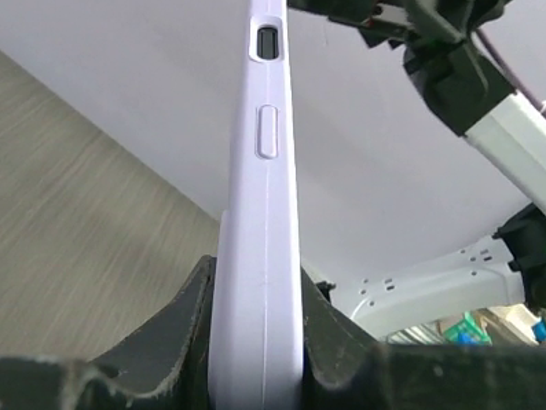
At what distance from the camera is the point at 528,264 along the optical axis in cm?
53.3

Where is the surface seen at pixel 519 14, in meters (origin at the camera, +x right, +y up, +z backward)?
(0.327, 0.254, -0.718)

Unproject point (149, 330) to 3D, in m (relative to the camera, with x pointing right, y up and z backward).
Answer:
(-0.021, -0.021, -0.091)

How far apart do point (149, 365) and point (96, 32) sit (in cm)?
79.5

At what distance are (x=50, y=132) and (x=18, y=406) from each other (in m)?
0.74

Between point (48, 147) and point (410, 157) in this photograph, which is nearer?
point (48, 147)

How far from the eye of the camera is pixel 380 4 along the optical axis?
0.32 metres

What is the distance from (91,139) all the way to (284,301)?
741mm

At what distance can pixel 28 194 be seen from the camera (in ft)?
1.99

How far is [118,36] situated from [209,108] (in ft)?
0.55

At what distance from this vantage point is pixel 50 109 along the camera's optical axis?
74.3 cm

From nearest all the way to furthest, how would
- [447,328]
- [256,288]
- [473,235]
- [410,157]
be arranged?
[256,288] → [410,157] → [473,235] → [447,328]

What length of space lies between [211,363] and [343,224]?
2.724 ft

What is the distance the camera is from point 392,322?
577 millimetres

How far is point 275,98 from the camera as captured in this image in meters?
0.12

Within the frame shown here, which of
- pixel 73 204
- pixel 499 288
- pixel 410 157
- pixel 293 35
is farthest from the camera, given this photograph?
pixel 410 157

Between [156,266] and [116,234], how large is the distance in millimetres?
64

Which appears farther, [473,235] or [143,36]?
[473,235]

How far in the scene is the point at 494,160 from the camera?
1.520ft

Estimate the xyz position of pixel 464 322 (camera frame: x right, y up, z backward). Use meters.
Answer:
(0.401, -0.247, -1.140)

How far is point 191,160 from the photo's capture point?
86.7 centimetres

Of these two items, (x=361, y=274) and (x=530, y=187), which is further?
(x=361, y=274)

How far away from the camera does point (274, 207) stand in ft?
0.30
